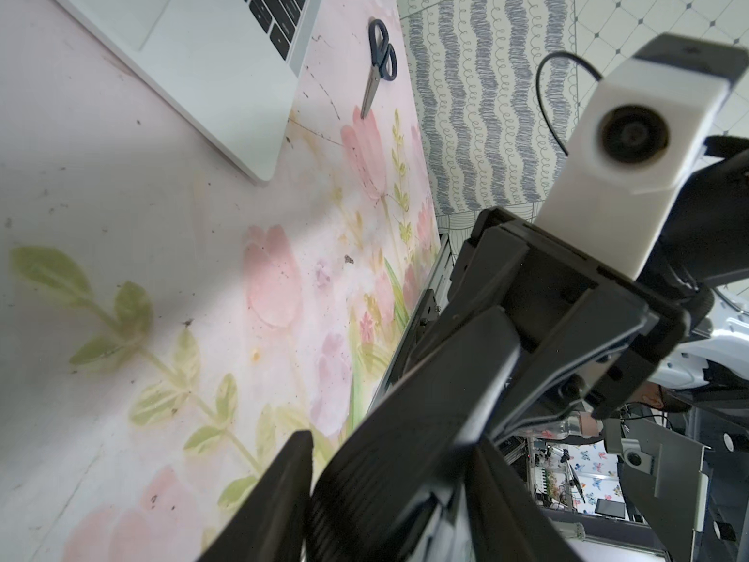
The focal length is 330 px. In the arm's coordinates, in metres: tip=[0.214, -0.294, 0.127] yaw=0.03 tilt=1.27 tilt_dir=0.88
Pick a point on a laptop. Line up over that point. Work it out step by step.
Laptop: at (215, 39)
Going straight down, the gripper lands at: (147, 428)
Error right in the picture ~ -0.016 m (measured in the arm's xy plane; from this camera angle, the point appears right of the landing spot)
Error up in the picture ~ 0.189 m
Picture right, in the arm's axes = (cos(yaw), sin(yaw)) = (cos(0.03), sin(0.03)) = (1.000, 0.030)
Picture up, in the arm's axes = (-sin(yaw), cos(yaw)) = (-0.030, 1.000)
Move = error right * picture right + error up * picture up = -0.016 * (1.000, 0.030) + 0.189 * (-0.030, 1.000) = (-0.022, 0.189) m
Target = tip + move = (0.214, -0.294) + (-0.022, 0.189) = (0.192, -0.105) m
Distance to move = sqrt((-0.022)**2 + 0.189**2) = 0.190 m
Lined up before moving (within 0.02 m)? 0.190 >= 0.02, so no
